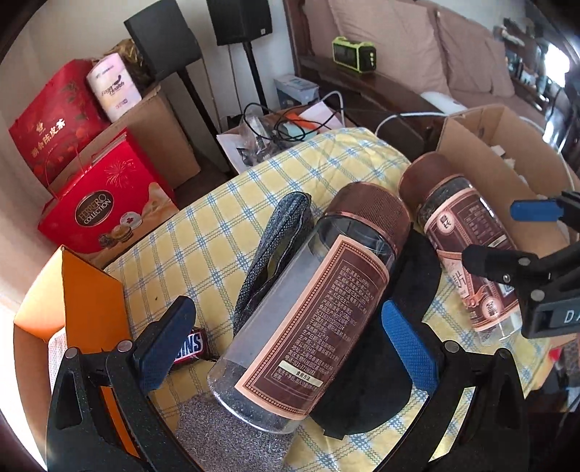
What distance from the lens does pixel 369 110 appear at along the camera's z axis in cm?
46.7

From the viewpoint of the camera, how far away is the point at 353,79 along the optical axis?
0.455 metres

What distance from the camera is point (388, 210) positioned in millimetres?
133

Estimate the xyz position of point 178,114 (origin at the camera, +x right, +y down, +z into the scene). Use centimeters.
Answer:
(-39.0, -42.4, 64.8)

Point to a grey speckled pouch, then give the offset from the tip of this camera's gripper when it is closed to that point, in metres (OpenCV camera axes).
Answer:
(276, 247), offset (-0.009, -0.024, 0.047)

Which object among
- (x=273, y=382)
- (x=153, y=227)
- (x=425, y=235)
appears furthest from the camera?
(x=153, y=227)

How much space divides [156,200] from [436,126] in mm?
609

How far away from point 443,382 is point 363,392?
103 millimetres

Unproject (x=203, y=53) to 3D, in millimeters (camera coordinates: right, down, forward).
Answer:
(-294, -630, 552)

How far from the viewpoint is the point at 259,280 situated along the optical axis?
0.547ft

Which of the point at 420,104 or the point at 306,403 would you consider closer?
the point at 306,403

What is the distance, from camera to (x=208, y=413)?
110 mm

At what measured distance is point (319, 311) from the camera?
10.4cm

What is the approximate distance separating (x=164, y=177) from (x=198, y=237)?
0.400m

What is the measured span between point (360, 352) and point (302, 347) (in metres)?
0.071

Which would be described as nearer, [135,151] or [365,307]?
[365,307]

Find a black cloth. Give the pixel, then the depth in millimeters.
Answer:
[366, 392], 123 millimeters

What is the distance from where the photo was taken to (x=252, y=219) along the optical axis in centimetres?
23.0

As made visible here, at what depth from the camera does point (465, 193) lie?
13.1 centimetres
